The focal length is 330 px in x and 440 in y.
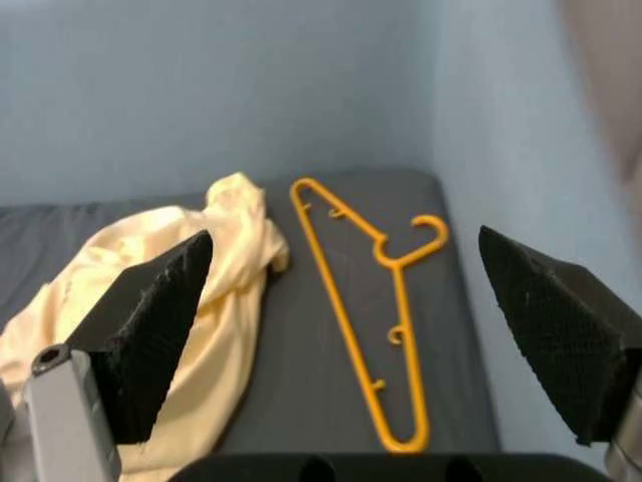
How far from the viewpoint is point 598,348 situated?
0.07 metres

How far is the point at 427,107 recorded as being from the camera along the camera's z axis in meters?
0.62

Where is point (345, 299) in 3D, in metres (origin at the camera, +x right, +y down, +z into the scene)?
(0.039, 0.059, 0.461)

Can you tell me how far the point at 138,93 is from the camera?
666 millimetres

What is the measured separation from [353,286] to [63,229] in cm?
65.0

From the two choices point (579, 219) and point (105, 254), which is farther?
point (105, 254)

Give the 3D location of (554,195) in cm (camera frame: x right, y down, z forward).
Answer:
(20.7, -3.2, 28.3)

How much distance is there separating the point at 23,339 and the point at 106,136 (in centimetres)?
39.9

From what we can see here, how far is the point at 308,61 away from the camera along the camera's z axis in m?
0.61

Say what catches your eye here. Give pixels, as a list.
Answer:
- hanger (366, 301)

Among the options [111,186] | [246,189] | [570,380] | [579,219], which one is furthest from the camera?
[111,186]

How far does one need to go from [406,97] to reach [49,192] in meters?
0.88

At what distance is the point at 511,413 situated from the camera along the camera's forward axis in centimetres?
33.1

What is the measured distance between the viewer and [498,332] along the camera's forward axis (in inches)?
14.01

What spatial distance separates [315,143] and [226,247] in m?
0.30

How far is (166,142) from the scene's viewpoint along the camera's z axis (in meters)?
0.71

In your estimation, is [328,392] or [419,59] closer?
[328,392]

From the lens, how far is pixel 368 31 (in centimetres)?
57.3
